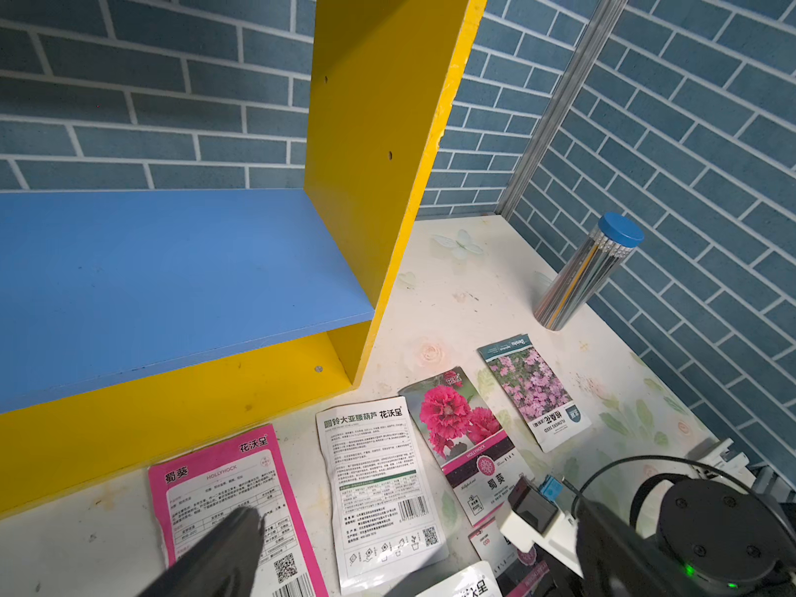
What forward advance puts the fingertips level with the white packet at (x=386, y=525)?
15.5 cm
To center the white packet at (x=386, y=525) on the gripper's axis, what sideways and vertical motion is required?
left: 3.1 cm; down: 24.3 cm
